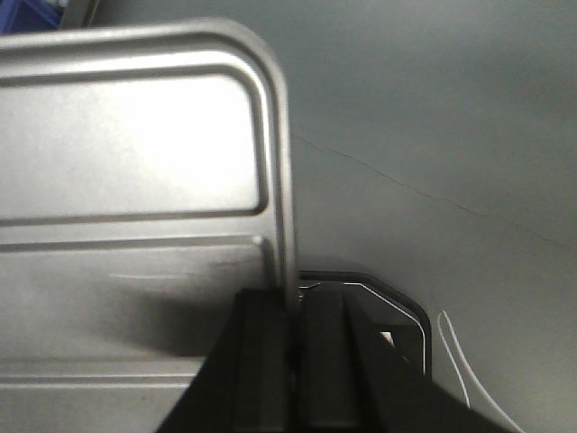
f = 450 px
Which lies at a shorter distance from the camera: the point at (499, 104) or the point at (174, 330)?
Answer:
The point at (174, 330).
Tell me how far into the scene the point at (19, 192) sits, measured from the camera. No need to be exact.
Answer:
Roughly 11 centimetres.
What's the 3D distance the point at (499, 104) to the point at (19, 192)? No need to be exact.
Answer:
Roughly 96 centimetres.
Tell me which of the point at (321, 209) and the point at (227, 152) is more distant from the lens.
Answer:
The point at (321, 209).
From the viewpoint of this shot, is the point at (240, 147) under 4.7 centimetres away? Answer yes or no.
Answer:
No.
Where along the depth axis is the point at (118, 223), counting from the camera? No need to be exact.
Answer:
Roughly 11 centimetres.
